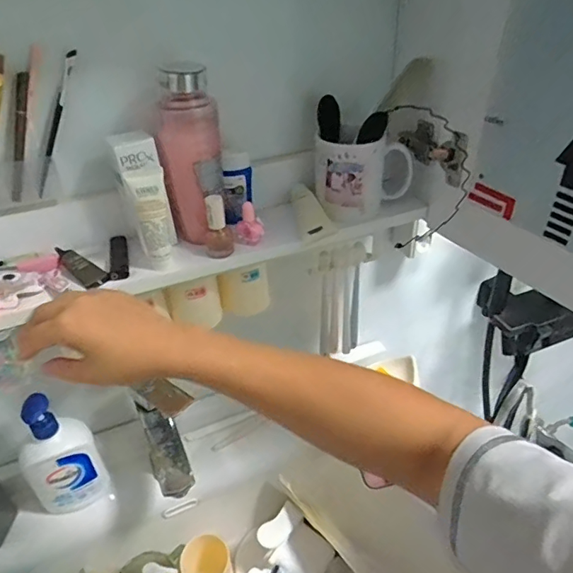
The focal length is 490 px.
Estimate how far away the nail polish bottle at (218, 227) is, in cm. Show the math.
Edges: (217, 194), (220, 258)
Actual size across the line of sight ≈ 6.9 cm
Apparent size = √((220 - 217)² + (258 - 194)²) = 64 px
Depth = focal length · actual size / apparent size = 490 · 6.9 / 64 = 52.8 cm
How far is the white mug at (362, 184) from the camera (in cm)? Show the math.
Edges: (314, 178), (412, 178)
Actual size across the line of sight ≈ 11.7 cm
Apparent size = 412 - 314 = 98 px
Depth = focal length · actual size / apparent size = 490 · 11.7 / 98 = 58.5 cm
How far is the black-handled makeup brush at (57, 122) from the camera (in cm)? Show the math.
Edges: (73, 49), (38, 195)
Actual size across the line of sight ≈ 14.9 cm
Apparent size = √((73 - 38)² + (195 - 49)²) = 150 px
Depth = focal length · actual size / apparent size = 490 · 14.9 / 150 = 48.7 cm
